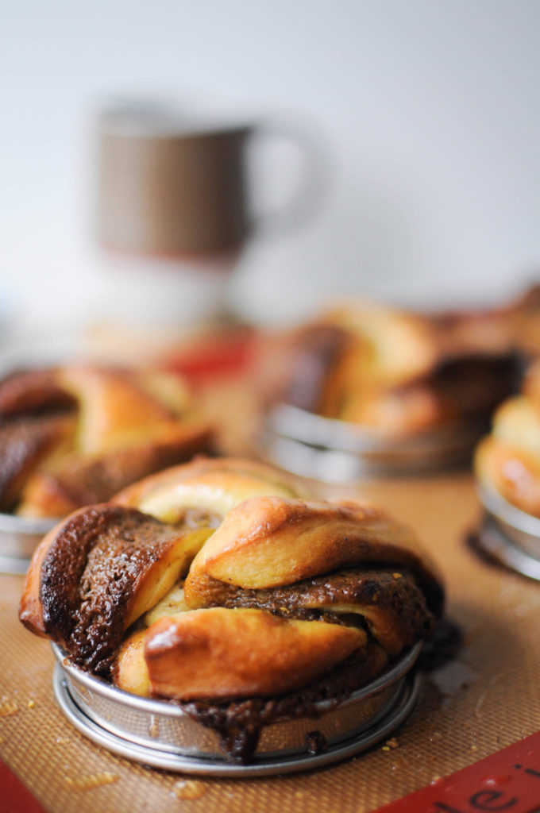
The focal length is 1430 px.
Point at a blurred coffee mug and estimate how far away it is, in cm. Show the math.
Position in the image: (194, 181)
Edges: (98, 181), (324, 181)
Size in the image = 324 - 98 = 226 px
Physical size ≈ 11.1 cm
Depth = focal length × physical size / size in the image = 1430 × 11.1 / 226 = 70.2 cm
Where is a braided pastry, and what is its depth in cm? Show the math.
Position in the image: (232, 593)
Edges: (27, 583), (440, 603)
Size in the image = √((440 - 27)² + (603 - 583)²) = 413 px
Physical size ≈ 11.3 cm
Depth = focal length × physical size / size in the image = 1430 × 11.3 / 413 = 39.1 cm
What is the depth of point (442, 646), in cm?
43.9
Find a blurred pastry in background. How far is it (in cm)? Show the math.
Position in the image: (394, 368)
Edges: (262, 368), (515, 366)
Size in the image = √((515 - 262)² + (368 - 366)²) = 253 px
Physical size ≈ 10.2 cm
Depth = focal length × physical size / size in the image = 1430 × 10.2 / 253 = 57.7 cm
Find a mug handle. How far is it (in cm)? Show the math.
Position in the image: (306, 183)
Edges: (288, 233), (293, 121)
Size in the image = √((293 - 288)² + (233 - 121)²) = 112 px
Physical size ≈ 5.9 cm
Depth = focal length × physical size / size in the image = 1430 × 5.9 / 112 = 75.3 cm
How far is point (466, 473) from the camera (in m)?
0.568
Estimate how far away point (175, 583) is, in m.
0.399
